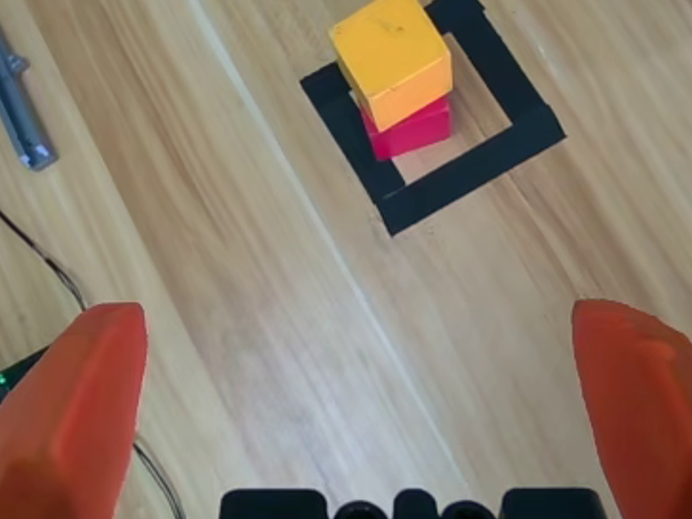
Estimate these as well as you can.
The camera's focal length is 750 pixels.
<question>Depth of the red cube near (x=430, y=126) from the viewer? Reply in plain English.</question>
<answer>Estimated at 14.4 in.</answer>
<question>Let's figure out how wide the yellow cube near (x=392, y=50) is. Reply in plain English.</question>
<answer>It measures about 1.7 in.</answer>
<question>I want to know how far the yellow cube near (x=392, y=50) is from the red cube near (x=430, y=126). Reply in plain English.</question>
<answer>2.3 in</answer>
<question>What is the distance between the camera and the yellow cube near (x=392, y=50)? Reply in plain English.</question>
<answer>12.5 in from the camera.</answer>
